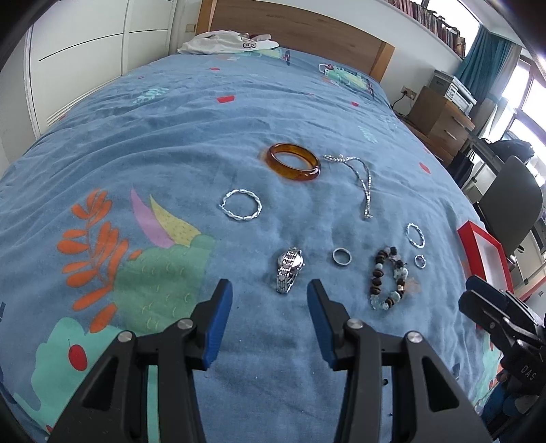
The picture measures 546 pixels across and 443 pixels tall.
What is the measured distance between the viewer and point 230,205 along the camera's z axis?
0.673ft

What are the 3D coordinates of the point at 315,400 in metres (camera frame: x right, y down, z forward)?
(0.035, 0.131, 0.118)

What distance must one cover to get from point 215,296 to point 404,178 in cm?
40.4

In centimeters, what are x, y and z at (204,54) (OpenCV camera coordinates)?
(-36.5, -96.7, 81.3)

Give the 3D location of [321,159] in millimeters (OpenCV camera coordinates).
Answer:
(75, -103, 292)

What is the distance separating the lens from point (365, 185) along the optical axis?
0.281 metres

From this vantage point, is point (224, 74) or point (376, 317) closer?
point (376, 317)

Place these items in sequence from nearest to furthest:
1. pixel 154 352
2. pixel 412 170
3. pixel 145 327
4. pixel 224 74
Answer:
pixel 154 352, pixel 145 327, pixel 412 170, pixel 224 74

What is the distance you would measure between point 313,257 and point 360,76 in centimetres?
144.6

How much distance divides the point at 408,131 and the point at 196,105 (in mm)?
897

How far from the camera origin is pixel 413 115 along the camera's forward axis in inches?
55.64

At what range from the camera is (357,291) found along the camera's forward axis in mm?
184

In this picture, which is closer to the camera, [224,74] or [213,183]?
[213,183]

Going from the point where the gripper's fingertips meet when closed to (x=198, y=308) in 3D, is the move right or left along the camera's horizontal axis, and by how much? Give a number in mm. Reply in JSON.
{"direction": "left", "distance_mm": 33}

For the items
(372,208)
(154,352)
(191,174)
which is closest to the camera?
(154,352)

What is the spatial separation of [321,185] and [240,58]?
3.317 feet

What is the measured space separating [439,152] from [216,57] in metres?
1.912

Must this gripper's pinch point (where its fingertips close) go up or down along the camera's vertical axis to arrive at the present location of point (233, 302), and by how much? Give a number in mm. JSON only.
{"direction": "down", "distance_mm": 22}

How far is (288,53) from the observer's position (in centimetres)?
96.4

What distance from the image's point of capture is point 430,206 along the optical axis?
31.8cm

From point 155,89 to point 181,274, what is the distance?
1.572 ft

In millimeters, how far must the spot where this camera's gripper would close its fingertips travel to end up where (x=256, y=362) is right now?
63

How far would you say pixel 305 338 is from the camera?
0.490 feet

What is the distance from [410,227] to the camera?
9.94 inches

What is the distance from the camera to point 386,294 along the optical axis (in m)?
0.186

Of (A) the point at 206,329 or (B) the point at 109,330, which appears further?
(B) the point at 109,330

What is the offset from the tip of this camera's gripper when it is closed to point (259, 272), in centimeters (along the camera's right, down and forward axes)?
(-0.9, 0.1, 4.4)
